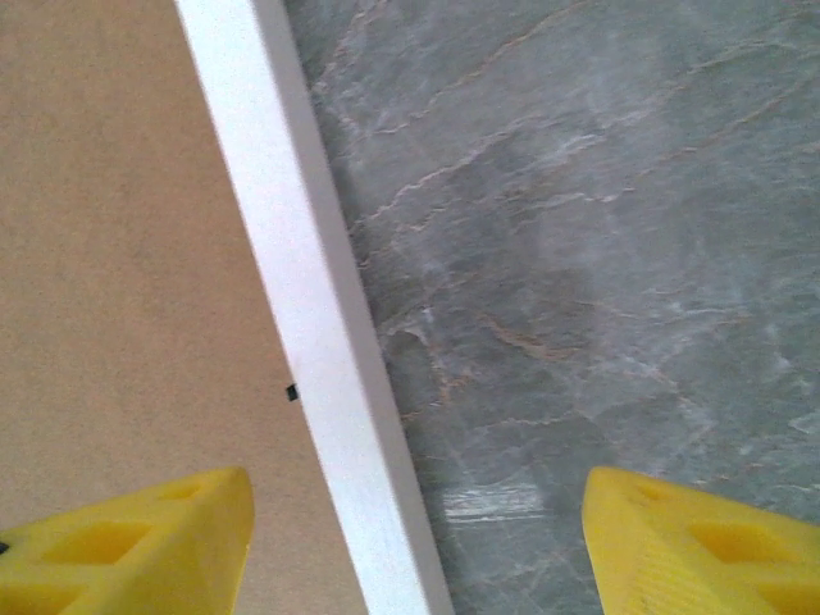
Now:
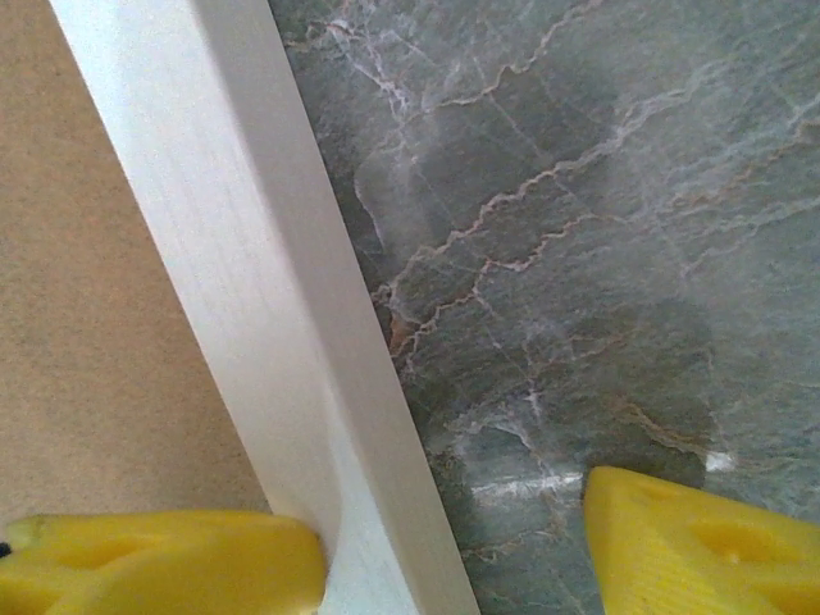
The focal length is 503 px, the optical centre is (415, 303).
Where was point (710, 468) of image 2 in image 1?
[532, 356]
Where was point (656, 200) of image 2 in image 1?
[494, 191]
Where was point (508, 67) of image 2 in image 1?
[413, 114]
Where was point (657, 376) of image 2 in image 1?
[499, 296]
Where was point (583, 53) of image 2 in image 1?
[453, 109]
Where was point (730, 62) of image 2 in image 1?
[528, 119]
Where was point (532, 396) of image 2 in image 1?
[427, 310]
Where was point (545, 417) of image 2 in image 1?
[434, 323]
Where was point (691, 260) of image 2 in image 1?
[514, 226]
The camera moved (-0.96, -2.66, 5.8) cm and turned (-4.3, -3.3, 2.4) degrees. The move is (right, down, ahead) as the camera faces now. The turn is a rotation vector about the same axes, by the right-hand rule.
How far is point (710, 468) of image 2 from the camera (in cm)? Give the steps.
Match in image 1: (532, 356)
Lens distortion: small
Without the rotation = (532, 356) rotated by (4.3, 3.3, -2.4) degrees = (564, 313)
Shift in y = 313 - 468 = -155 px
Pixels from centre = 313 - 303 = 10 px
Depth = (focal length * move down - pixels from centre * move ahead) / shift = (503 * (-2.66) - 10 * 5.8) / (-155) = (-1337.98 - 58) / (-155) = -1395.98 / (-155) = 9.0 cm
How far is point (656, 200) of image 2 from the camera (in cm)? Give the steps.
Match in image 1: (494, 191)
Lens distortion: small
Without the rotation = (494, 191) rotated by (4.3, 3.3, -2.4) degrees = (520, 145)
Shift in x = 520 - 656 = -136 px
Pixels from centre = 520 - 415 = 105 px
Depth = (focal length * move right - pixels from centre * move ahead) / shift = (503 * (-0.96) - 105 * 5.8) / (-136) = (-482.88 - 609) / (-136) = -1091.88 / (-136) = 8.0 cm
